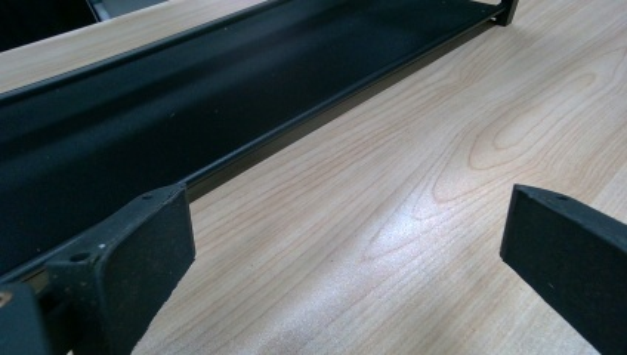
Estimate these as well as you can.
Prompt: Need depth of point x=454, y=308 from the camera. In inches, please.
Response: 6.7 in

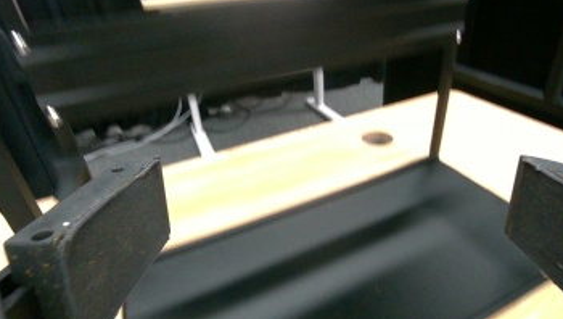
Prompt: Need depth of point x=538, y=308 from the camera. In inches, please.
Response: 10.0 in

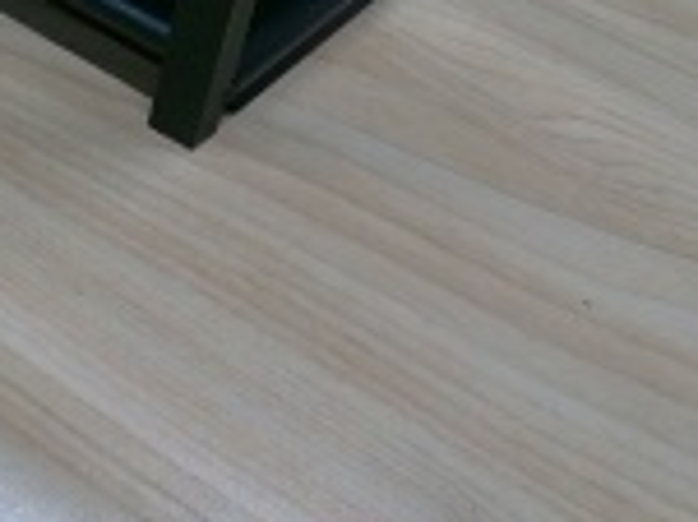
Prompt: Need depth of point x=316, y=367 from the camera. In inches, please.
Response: 7.2 in

